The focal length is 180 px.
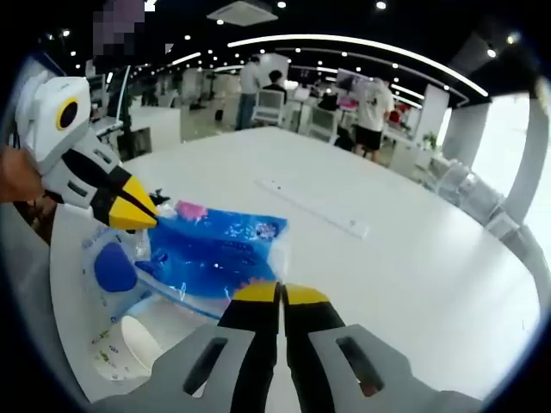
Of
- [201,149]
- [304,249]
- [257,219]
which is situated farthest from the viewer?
[201,149]

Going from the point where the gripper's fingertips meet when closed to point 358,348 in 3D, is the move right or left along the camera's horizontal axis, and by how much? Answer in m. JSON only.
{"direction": "right", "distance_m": 0.016}

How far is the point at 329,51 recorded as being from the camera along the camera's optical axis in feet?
11.90

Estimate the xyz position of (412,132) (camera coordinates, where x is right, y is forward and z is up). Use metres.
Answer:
(3.708, 3.806, 1.955)

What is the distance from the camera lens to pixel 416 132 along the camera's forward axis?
12.196 ft

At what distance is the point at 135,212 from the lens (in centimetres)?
12.4

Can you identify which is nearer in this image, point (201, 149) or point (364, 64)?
point (201, 149)

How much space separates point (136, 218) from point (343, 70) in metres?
3.32

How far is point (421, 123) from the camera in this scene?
3.50 metres

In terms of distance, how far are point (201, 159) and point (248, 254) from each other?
519 millimetres

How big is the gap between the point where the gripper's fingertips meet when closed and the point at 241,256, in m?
0.04

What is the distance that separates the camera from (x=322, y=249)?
1.019 feet

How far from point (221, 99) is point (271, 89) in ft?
8.89

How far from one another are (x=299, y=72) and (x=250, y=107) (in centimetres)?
114.2

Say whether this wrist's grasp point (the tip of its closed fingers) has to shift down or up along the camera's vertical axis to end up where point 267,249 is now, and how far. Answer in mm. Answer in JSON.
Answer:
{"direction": "up", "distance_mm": 19}

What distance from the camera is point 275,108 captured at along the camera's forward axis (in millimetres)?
2562

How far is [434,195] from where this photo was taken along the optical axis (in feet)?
2.12

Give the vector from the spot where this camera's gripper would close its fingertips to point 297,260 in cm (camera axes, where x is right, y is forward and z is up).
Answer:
(1.8, 15.6, -3.6)

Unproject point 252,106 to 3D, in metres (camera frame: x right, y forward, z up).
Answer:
(-0.506, 3.112, 1.848)

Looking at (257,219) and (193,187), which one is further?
(193,187)

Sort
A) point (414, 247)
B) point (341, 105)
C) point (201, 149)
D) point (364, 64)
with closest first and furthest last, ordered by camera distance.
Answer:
point (414, 247) → point (201, 149) → point (341, 105) → point (364, 64)

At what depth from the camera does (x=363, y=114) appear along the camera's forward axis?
2087mm

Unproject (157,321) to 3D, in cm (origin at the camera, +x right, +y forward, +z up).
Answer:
(-15.3, 15.6, -14.9)

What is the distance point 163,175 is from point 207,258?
428 mm

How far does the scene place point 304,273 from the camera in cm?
26.4

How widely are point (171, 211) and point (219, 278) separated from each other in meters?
0.09
